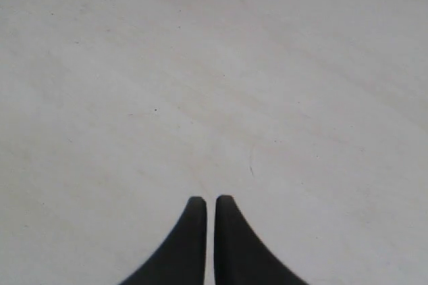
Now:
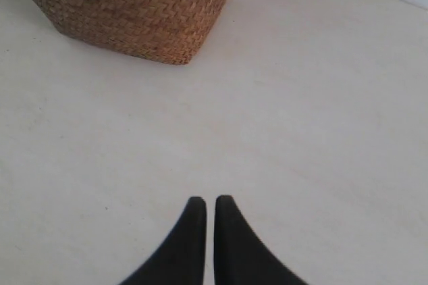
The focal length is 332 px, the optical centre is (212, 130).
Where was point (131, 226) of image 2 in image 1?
[180, 131]
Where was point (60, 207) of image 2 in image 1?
[110, 106]
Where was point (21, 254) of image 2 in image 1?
[73, 147]
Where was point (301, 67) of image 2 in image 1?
out of view
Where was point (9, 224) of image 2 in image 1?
[61, 118]
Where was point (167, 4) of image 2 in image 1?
out of view
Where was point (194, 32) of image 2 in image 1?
out of view
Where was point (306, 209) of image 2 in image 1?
[370, 131]
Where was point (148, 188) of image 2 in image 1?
[199, 95]
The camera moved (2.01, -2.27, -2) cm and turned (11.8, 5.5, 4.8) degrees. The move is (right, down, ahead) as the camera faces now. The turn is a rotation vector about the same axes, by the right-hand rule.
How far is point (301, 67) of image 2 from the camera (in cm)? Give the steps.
In image 1: out of view, so can't triangulate
Depth by eye ≈ 35.2 cm
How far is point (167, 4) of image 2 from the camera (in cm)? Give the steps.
In image 1: out of view, so can't triangulate
Depth by eye ≈ 26.3 cm
